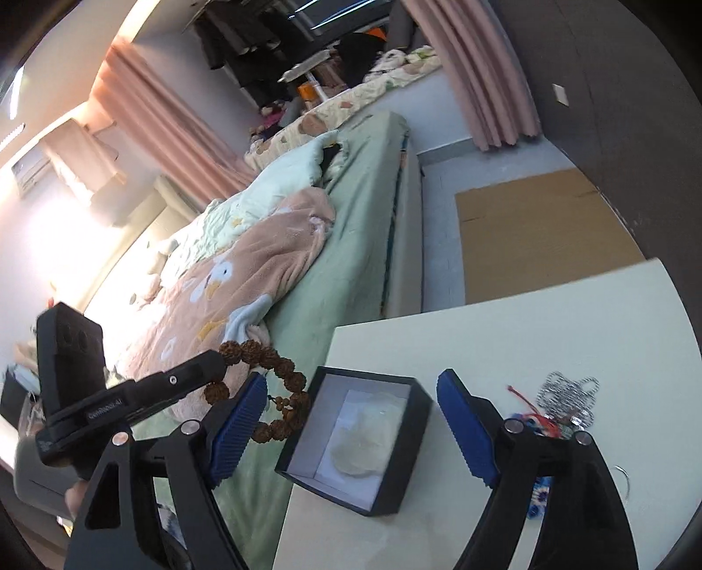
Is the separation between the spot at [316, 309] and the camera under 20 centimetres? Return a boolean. False
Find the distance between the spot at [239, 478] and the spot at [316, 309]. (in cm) Roughly 29.1 centimetres.
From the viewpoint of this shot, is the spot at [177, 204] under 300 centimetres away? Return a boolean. True
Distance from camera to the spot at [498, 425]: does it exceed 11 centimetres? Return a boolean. False
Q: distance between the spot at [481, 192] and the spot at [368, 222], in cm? ~84.7 centimetres
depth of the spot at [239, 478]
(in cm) The spot at [239, 478] sits about 28.7 centimetres away.
